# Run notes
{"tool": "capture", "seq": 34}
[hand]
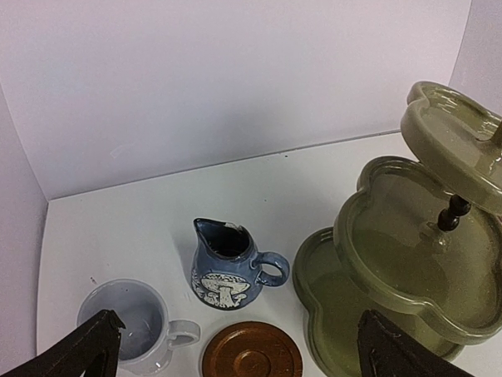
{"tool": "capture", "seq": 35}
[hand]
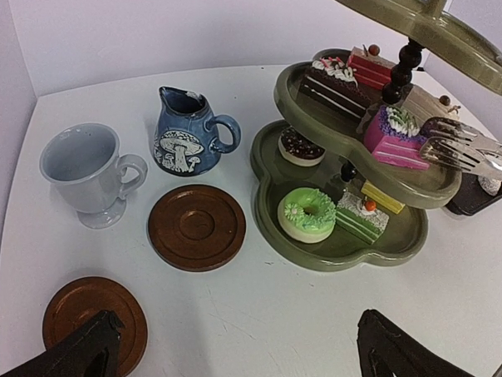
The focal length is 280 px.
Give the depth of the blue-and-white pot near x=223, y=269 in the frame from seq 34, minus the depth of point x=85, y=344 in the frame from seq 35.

228 millimetres

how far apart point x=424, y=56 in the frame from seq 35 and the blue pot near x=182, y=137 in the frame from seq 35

914 millimetres

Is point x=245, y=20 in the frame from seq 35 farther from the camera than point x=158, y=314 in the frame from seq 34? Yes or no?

yes

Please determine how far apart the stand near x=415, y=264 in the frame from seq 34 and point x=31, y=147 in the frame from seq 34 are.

569 millimetres

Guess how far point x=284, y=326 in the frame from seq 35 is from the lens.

258 millimetres

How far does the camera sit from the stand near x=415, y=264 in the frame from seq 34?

231 millimetres

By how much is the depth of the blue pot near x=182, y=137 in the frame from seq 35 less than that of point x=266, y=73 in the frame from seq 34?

158 millimetres

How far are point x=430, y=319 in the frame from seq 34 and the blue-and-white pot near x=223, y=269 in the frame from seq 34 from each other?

211 millimetres

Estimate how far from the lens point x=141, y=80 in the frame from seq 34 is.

404 millimetres

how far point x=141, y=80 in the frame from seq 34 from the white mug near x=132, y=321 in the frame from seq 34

347 millimetres

